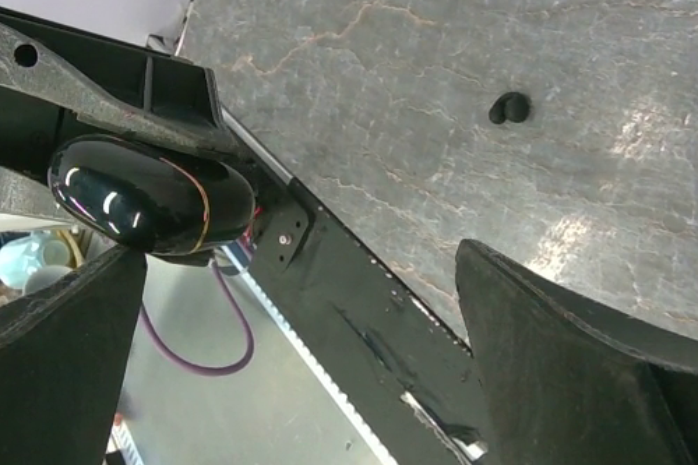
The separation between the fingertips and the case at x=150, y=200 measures 0.043 metres.
